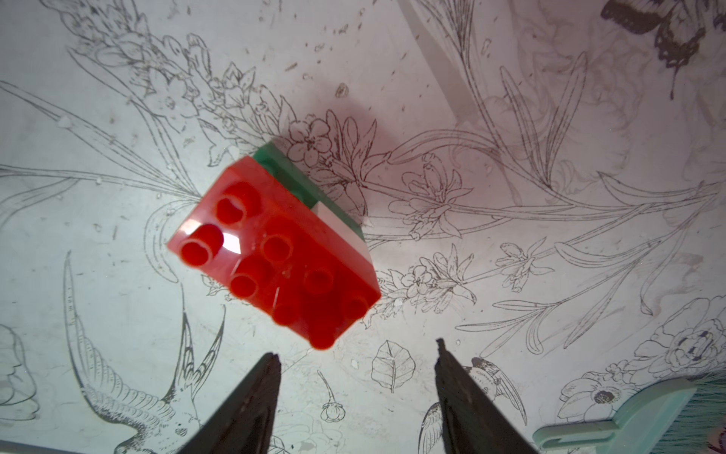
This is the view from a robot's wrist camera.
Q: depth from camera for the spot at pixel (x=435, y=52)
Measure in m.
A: 0.117
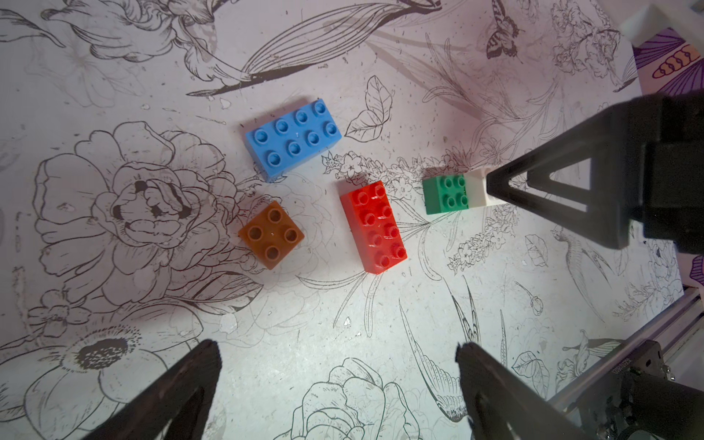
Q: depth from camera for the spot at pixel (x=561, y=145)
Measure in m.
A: 0.143
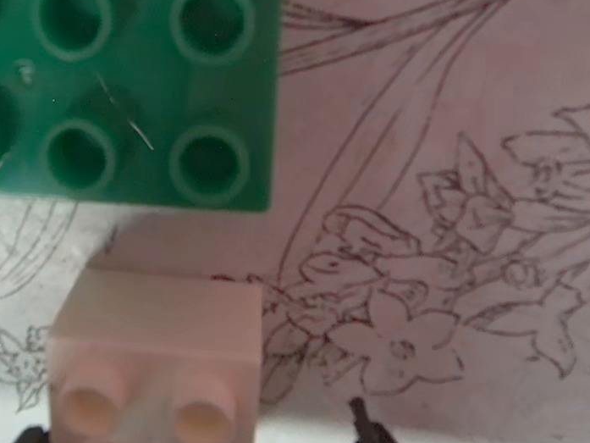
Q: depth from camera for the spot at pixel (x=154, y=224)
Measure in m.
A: 0.096
